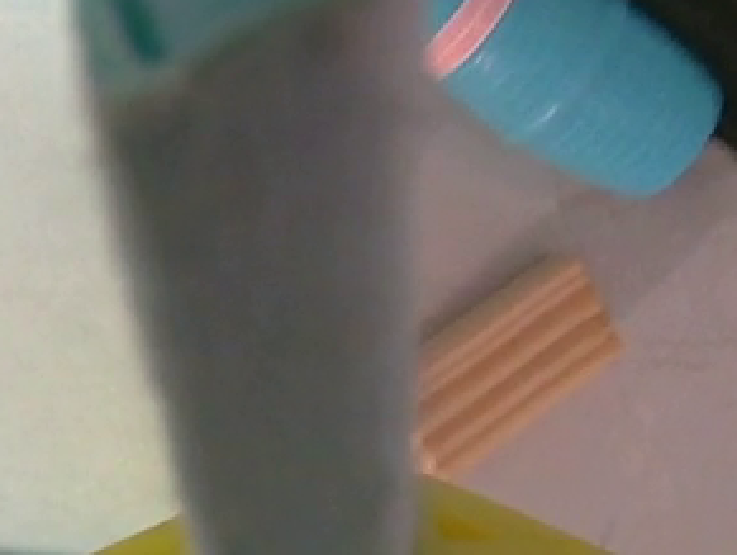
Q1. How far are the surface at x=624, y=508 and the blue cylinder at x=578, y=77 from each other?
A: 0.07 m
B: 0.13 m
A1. B

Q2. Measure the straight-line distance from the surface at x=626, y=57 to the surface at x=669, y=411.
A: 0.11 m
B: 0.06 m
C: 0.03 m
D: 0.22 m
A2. A

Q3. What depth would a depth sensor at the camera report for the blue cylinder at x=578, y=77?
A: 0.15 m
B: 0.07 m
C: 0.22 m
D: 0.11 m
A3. C

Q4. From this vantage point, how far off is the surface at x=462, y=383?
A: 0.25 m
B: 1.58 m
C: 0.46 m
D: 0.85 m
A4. A

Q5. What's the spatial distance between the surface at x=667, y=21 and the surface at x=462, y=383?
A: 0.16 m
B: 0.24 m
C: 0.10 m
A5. C

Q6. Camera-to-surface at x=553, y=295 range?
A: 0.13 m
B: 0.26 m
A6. B

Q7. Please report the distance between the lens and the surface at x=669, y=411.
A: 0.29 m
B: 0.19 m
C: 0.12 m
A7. A

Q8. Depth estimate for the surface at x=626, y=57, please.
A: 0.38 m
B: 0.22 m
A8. B

